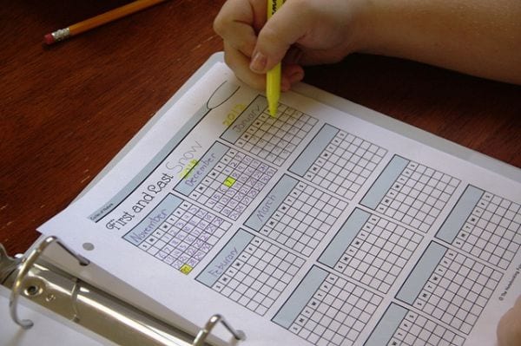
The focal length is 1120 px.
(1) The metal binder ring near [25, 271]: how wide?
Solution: 1.5 in
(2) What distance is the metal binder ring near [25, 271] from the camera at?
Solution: 18.7 in
